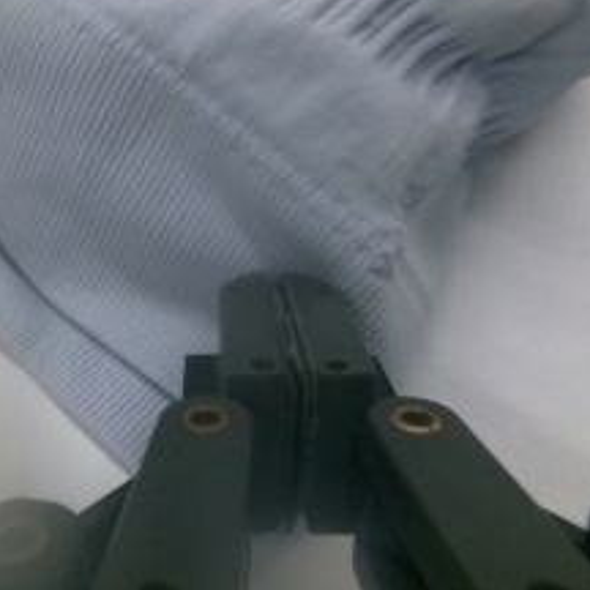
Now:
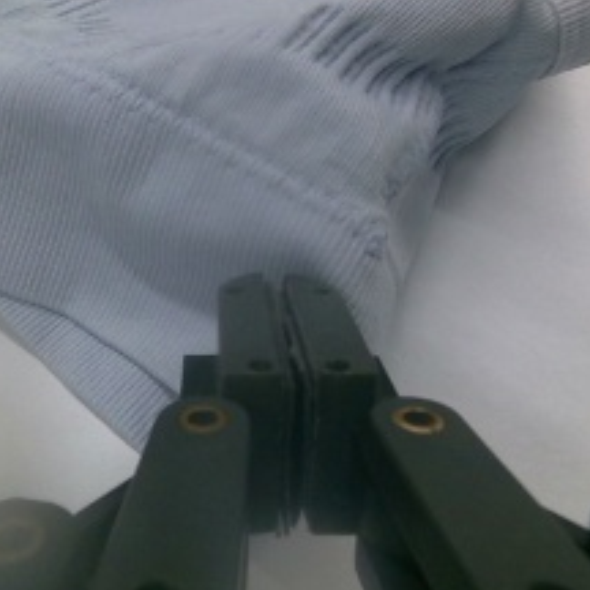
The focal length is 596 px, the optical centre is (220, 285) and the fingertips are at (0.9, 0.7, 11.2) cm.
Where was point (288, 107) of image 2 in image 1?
[309, 90]
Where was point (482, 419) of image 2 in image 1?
[499, 432]
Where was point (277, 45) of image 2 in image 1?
[307, 15]
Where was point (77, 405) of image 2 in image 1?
[72, 422]
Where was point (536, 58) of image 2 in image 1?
out of view
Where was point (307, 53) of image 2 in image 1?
[342, 26]
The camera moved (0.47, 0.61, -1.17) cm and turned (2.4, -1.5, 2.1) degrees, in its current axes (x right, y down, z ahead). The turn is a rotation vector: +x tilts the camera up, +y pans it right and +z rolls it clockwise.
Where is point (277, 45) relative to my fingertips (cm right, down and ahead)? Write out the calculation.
Same point in image 1: (307, 15)
Lens distortion: small
Without the rotation = (307, 15) rotated by (-2.4, 1.5, -2.1) degrees = (312, 40)
Disparity in x = 312 - 277 = 35 px
Pixels from centre = 312 - 220 = 92 px
Depth = (focal length × move right - pixels from centre × move ahead) / disparity = (596 × 0.47 - 92 × (-1.17)) / 35 = (280.12 - (-107.64)) / 35 = 387.76 / 35 = 11.1 cm
Right of the camera = (x - centre x) × depth / focal length = (277 - 220) × 11.1 / 596 = 1.1 cm
Down from the camera = (y - centre y) × depth / focal length = (45 - 285) × 11.1 / 596 = -4.5 cm
Offset = (right, down, depth) - fingertips = (1.1, -4.5, 11.1) - (0.9, 0.7, 11.2) = (0.2, -5.2, -0.1) cm
Between the fingers? no
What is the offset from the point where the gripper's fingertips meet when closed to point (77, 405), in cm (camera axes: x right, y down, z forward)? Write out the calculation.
Same point in image 1: (72, 422)
Lens distortion: small
Without the rotation = (72, 422) rotated by (-2.4, 1.5, -2.1) degrees = (93, 453)
Disparity in y = 453 - 405 = 48 px
Pixels from centre = 453 - 285 = 168 px
Depth = (focal length × move down - pixels from centre × move ahead) / disparity = (596 × 0.61 - 168 × (-1.17)) / 48 = (363.56 - (-196.56)) / 48 = 560.12 / 48 = 11.7 cm
Right of the camera = (x - centre x) × depth / focal length = (77 - 220) × 11.7 / 596 = -2.8 cm
Down from the camera = (y - centre y) × depth / focal length = (405 - 285) × 11.7 / 596 = 2.4 cm
Offset = (right, down, depth) - fingertips = (-2.8, 2.4, 11.7) - (0.9, 0.7, 11.2) = (-3.7, 1.7, 0.5) cm
Between the fingers? maybe
